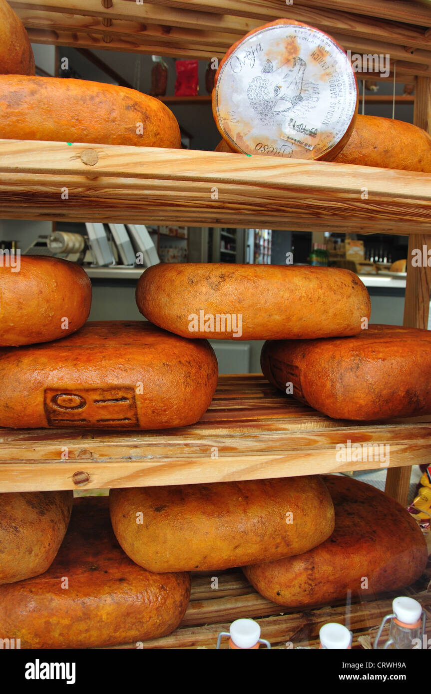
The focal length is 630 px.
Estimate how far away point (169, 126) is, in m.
0.706
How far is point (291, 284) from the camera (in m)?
0.736
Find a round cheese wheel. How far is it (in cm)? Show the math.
Pixel: (252, 300)
Edge pixels: (136, 296), (369, 304)
Span in the image = sqrt((369 - 136)^2 + (304 - 296)^2) = 233 px
Real span: about 27.5 cm
Depth = focal length * real span / span in the image = 630 * 27.5 / 233 = 74.4 cm
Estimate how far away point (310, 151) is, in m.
0.700
